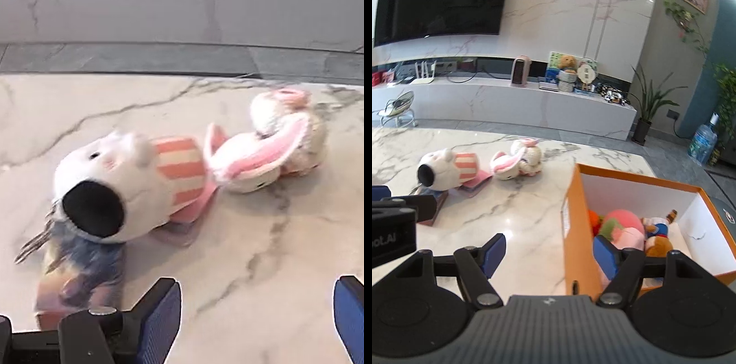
Roughly how far is the pink-eared bunny plush at (272,149) from pixel (292,249) in the actual scene?
A) 5.0 cm B) 8.4 cm

B

I'd like the distance from the camera to the pink-eared bunny plush at (272,149).
A) 26.8 cm B) 41.0 cm

B

Estimate how far pixel (257,30) lies from pixel (304,106) in the physical scene.
A) 124.1 cm B) 56.6 cm

A

How far off is pixel (257,30) from whoever took this picture?
A) 160.9 cm B) 301.5 cm C) 45.8 cm D) 85.8 cm

A

